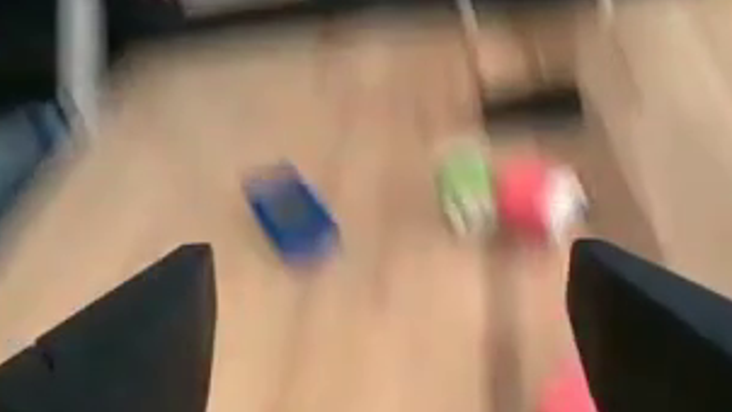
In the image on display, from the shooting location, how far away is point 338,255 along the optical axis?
1.440 ft

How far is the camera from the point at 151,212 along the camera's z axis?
50.6 centimetres

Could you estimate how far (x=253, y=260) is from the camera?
1.474 feet

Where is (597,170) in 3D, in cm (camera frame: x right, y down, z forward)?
(13.0, -2.1, 45.0)

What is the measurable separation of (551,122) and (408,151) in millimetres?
91

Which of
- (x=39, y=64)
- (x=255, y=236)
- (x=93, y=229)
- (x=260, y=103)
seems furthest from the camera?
(x=39, y=64)

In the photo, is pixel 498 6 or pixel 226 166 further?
pixel 498 6

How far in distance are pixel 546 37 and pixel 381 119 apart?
0.15m

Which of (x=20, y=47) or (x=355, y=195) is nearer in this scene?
(x=355, y=195)

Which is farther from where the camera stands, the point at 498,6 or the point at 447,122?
the point at 498,6

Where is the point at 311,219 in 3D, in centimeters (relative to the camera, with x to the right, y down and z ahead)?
(-3.1, 0.7, 44.8)

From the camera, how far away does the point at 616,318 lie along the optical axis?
95mm

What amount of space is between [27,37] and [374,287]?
0.51 metres

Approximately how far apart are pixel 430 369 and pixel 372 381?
0.03 m

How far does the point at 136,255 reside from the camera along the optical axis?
473mm

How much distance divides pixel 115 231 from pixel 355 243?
0.16 metres

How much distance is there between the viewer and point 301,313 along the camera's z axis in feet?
1.34

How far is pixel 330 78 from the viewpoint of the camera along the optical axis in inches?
23.51

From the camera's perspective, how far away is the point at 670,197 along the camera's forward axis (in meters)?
0.42

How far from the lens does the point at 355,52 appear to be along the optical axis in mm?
621

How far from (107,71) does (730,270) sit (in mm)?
531

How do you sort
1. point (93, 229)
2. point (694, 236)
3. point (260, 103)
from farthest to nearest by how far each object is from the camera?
point (260, 103) → point (93, 229) → point (694, 236)

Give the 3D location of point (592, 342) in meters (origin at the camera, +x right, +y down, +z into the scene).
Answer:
(0.028, 0.017, 0.101)
